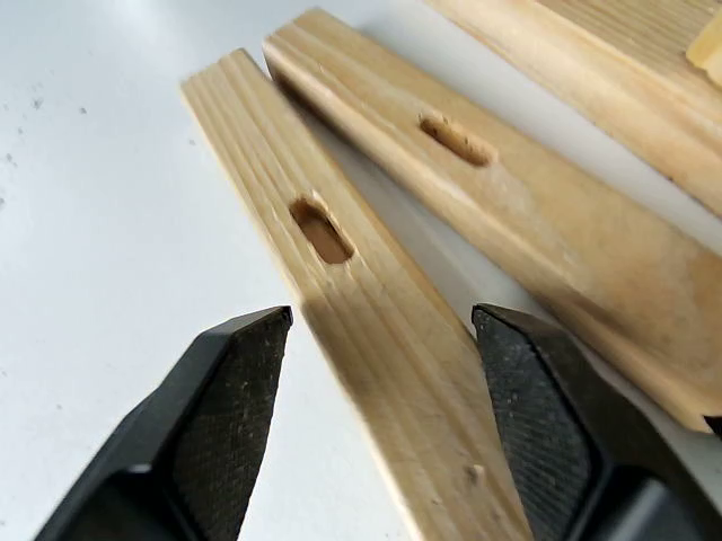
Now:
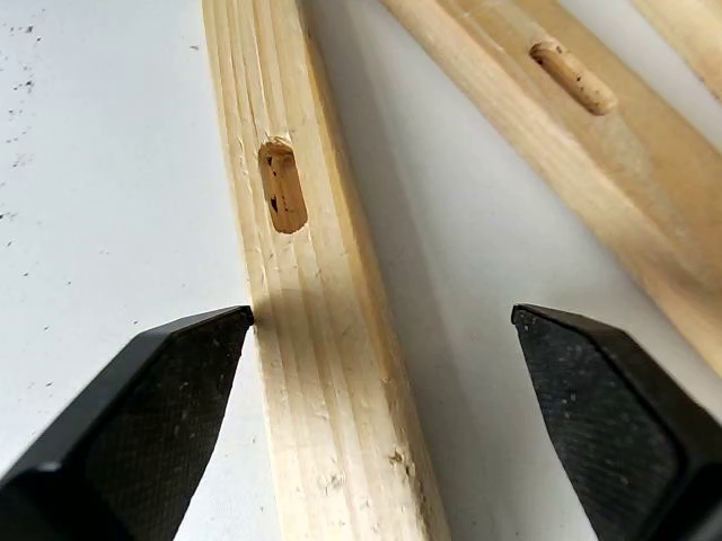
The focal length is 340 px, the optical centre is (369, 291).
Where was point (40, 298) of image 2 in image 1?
[26, 395]
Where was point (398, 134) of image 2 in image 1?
hidden
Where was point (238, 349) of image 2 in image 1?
on the gripper
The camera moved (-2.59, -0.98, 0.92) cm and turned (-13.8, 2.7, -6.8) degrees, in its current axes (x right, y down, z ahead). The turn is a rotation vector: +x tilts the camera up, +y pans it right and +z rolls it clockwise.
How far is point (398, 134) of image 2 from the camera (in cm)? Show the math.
In image 1: hidden, so can't triangulate
Estimated depth ≈ 12.9 cm
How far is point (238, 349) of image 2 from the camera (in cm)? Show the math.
In image 1: it moves with the camera, so can't triangulate
Estimated depth ≈ 8.9 cm
